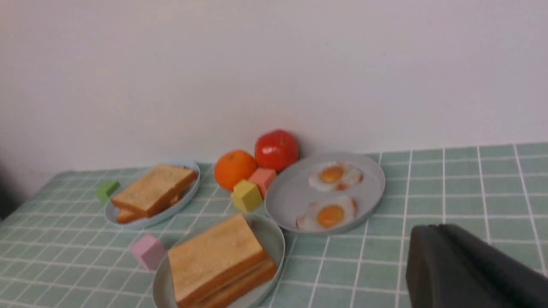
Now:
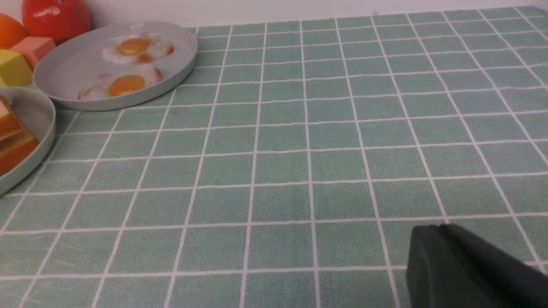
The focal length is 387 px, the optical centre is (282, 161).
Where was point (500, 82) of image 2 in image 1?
out of view
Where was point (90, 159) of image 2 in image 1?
[310, 283]
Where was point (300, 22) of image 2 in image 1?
[478, 148]
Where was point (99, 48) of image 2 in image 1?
[306, 175]
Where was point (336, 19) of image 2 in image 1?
[515, 145]
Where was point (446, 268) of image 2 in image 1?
on the gripper
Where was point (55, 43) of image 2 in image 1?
[276, 173]
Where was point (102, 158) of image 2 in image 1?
[318, 283]
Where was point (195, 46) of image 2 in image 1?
[381, 176]
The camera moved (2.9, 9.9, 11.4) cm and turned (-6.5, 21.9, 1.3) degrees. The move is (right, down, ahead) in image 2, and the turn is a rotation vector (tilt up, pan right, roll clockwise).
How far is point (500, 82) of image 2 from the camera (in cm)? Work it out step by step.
Same point in image 1: out of view, so can't triangulate
Depth by eye ≈ 40.7 cm
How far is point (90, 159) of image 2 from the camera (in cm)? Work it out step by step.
Same point in image 1: (310, 283)
Lens distortion: small
Corrected for the turn = (310, 283) rotated by (6.5, -21.9, -1.3) degrees = (162, 241)
Parallax in y = 241 - 159 = 82 px
Pixels from centre = 241 - 161 = 80 px
Depth = (focal length × move down - pixels from centre × move ahead) / parallax = (387 × 9.9 - 80 × 11.4) / 82 = (3831.3 - 912) / 82 = 2919.3 / 82 = 35.6 cm
